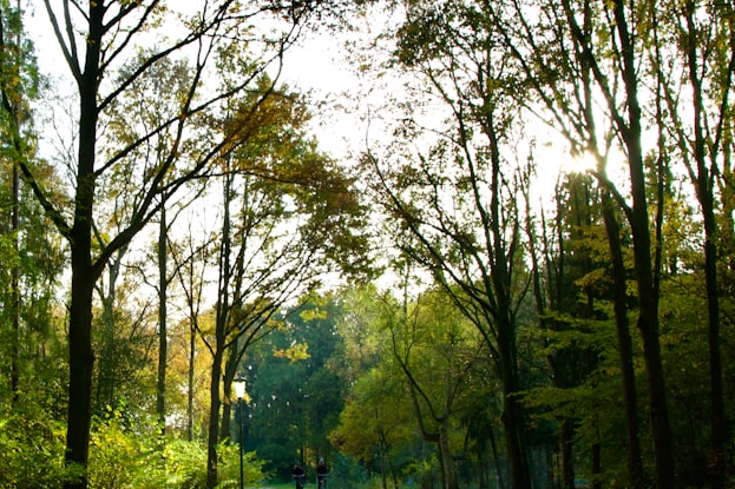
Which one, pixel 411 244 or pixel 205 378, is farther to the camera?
pixel 205 378

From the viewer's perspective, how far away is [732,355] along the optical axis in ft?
60.4

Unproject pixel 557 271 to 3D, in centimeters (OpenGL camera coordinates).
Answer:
(653, -97, -2953)

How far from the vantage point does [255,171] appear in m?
18.0

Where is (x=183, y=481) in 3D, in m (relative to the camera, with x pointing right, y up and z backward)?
(-5.61, -7.24, -24.26)

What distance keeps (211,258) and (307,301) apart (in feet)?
12.1

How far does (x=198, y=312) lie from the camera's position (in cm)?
3021

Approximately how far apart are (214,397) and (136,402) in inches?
128

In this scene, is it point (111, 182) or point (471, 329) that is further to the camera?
point (471, 329)

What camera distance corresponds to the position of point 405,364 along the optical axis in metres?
38.1

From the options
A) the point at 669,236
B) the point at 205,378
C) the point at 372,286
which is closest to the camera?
the point at 669,236

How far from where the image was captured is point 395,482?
178 feet

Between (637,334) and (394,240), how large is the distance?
27.6 feet

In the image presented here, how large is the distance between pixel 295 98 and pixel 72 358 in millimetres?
7154

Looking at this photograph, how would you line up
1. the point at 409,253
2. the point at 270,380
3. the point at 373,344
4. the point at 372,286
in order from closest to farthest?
1. the point at 409,253
2. the point at 372,286
3. the point at 373,344
4. the point at 270,380

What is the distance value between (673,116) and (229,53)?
9.36m

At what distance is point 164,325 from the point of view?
25730 millimetres

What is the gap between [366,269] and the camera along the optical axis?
26.3 m

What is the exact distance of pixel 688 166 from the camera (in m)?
17.6

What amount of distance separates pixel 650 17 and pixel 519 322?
29465mm

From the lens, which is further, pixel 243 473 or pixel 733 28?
pixel 243 473

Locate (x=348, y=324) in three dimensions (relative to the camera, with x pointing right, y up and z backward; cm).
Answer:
(-154, -619, -6291)

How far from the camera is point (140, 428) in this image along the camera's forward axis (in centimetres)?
2153
